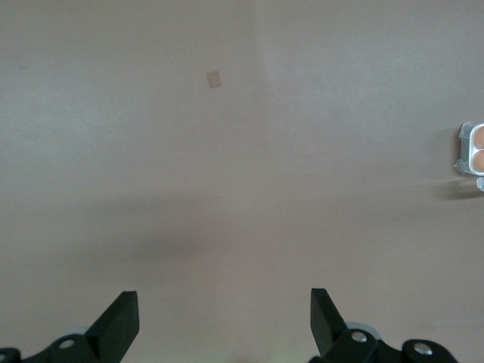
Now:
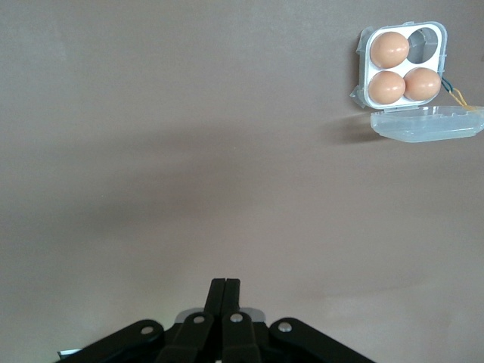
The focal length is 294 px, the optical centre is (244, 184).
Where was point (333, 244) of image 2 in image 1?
[440, 280]
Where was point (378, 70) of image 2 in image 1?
[478, 149]
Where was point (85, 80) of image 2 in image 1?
[274, 151]
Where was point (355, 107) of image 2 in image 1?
[457, 174]
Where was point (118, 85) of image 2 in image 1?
[296, 155]
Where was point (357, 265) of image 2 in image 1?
[460, 299]
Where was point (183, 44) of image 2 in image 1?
[343, 130]
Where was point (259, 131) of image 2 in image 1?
[388, 189]
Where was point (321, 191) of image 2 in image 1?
[431, 235]
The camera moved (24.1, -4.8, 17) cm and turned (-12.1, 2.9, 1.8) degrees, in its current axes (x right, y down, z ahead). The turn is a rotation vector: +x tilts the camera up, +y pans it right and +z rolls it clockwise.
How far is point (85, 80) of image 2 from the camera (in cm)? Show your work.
Same point in image 1: (274, 151)
Lens distortion: small
With the camera's turn undone = (274, 151) rotated by (12.1, -2.9, -1.8) degrees = (258, 85)
Parallax in x = 258 − 85 = 173 px
Pixels from centre = 258 − 244 = 14 px
Depth = (focal length × move right − pixels from centre × move ahead) ÷ parallax = (294 × 24.1 − 14 × 17) ÷ 173 = (7085.4 − 238) ÷ 173 = 6847.4 ÷ 173 = 39.6 cm
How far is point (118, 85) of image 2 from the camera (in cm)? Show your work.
Same point in image 1: (296, 155)
Lens distortion: small
With the camera's turn undone = (296, 155) rotated by (12.1, -2.9, -1.8) degrees = (281, 89)
Parallax in x = 281 − 118 = 163 px
Pixels from centre = 281 − 244 = 37 px
Depth = (focal length × move right − pixels from centre × move ahead) ÷ parallax = (294 × 24.1 − 37 × 17) ÷ 163 = (7085.4 − 629) ÷ 163 = 6456.4 ÷ 163 = 39.6 cm
